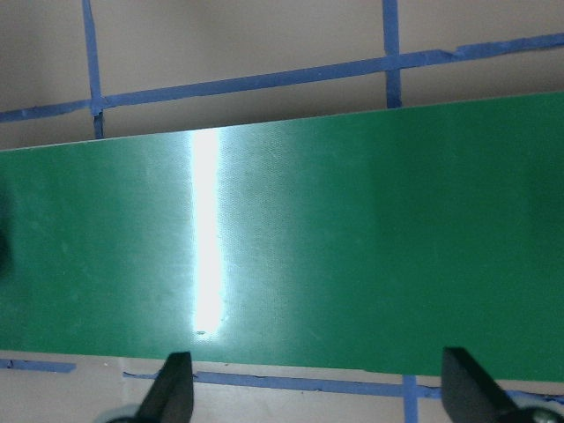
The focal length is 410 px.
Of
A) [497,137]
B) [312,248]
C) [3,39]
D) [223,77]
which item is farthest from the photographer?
[3,39]

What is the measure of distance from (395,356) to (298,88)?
19.3 cm

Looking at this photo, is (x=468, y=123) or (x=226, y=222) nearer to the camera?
(x=468, y=123)

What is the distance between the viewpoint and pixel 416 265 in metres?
0.22

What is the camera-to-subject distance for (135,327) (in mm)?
278

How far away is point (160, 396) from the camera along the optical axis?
0.381 feet

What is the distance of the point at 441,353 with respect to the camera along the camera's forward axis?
225mm

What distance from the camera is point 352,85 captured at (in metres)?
0.29

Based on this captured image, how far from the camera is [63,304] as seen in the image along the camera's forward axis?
293 millimetres

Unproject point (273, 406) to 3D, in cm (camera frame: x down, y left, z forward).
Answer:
(16.1, 1.0, 33.5)

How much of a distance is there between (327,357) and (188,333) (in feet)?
0.30

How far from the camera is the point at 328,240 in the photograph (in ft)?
0.77

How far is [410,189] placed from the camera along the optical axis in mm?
220

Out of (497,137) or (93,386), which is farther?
(93,386)

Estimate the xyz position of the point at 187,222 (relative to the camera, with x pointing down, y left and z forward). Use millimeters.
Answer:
(7, 63, 259)

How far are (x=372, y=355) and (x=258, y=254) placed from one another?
8.9 centimetres

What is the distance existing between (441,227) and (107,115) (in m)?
0.28

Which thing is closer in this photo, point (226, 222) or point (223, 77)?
point (226, 222)

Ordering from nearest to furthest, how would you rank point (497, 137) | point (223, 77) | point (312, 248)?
1. point (497, 137)
2. point (312, 248)
3. point (223, 77)

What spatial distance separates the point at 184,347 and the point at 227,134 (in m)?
0.14

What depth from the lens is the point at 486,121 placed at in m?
0.21

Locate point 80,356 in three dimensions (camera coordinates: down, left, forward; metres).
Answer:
(0.138, 0.195, 0.386)

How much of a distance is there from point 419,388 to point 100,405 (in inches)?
11.53
